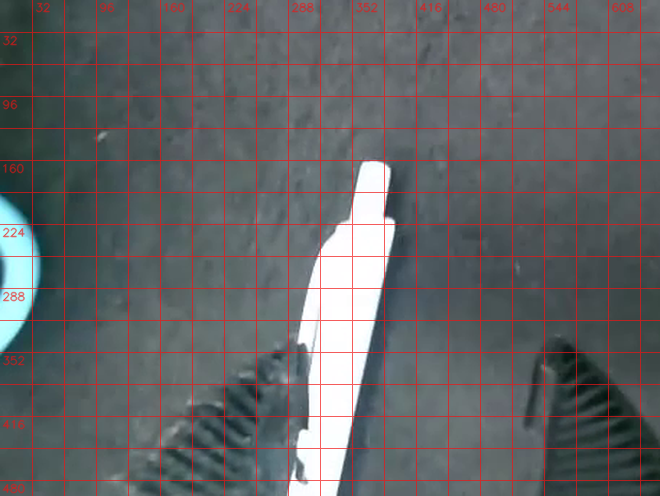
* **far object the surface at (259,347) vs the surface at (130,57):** The surface at (259,347)
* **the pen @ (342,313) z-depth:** 0.132 m
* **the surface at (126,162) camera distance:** 0.127 m
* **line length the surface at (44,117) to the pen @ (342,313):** 0.067 m
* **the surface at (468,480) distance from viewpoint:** 0.151 m
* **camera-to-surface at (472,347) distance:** 0.137 m
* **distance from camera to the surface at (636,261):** 0.128 m
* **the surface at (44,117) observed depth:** 0.125 m
